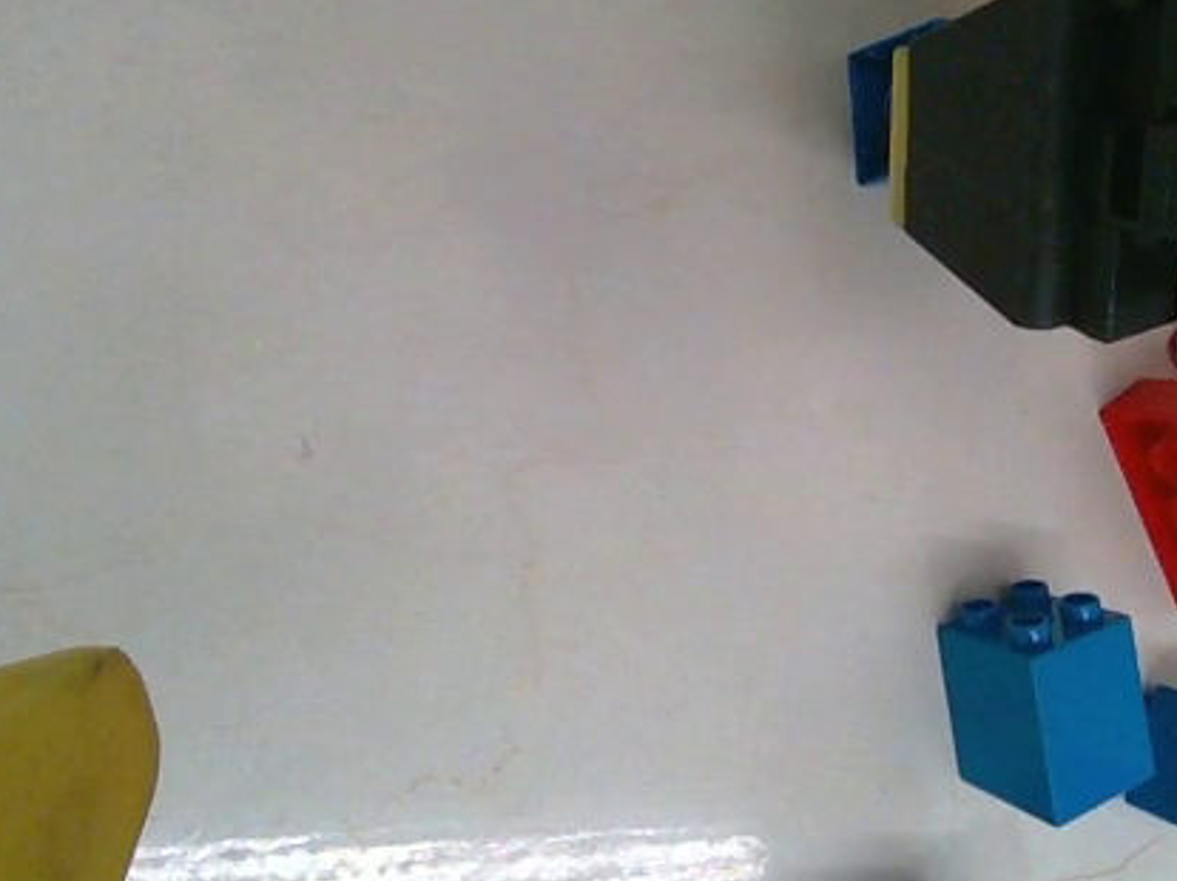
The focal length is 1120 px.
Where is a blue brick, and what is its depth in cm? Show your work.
Location: (1039, 666)
Opposite edges: (1026, 581), (1065, 822)
Span in the image = sqrt((1065 - 1026)^2 + (822 - 581)^2) = 244 px
Real span: about 5.3 cm
Depth = focal length * real span / span in the image = 1120 * 5.3 / 244 = 24.3 cm
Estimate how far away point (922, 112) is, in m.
0.204
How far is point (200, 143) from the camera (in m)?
0.197
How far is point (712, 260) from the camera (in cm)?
24.3
